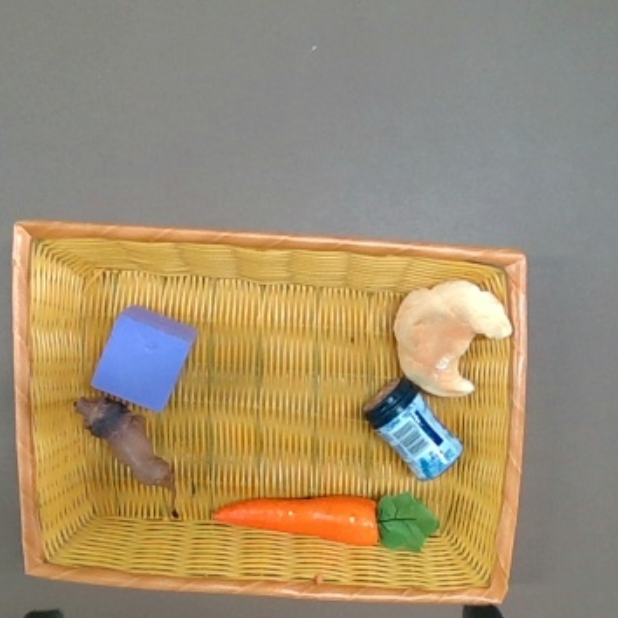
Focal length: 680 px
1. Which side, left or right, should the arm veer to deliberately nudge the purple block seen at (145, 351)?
Left
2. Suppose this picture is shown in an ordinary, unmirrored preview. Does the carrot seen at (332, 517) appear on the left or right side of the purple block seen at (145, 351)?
Right
